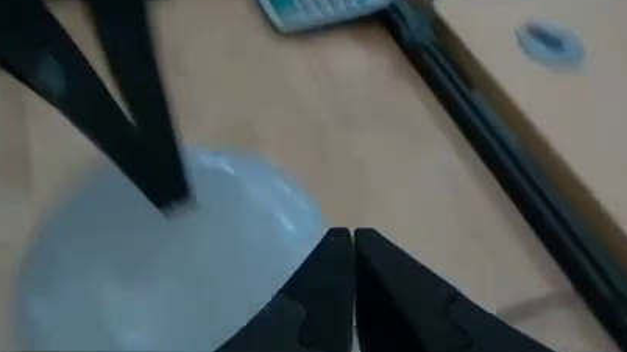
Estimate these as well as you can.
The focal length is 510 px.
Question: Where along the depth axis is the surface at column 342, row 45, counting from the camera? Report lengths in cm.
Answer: 49.3

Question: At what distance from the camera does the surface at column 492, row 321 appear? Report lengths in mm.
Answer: 67

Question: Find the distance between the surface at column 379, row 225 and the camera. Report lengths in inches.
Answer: 14.6

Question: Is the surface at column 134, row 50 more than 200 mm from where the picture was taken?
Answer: Nope.

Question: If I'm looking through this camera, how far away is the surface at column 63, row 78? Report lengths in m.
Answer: 0.134

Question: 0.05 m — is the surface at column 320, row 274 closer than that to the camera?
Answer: Nope.

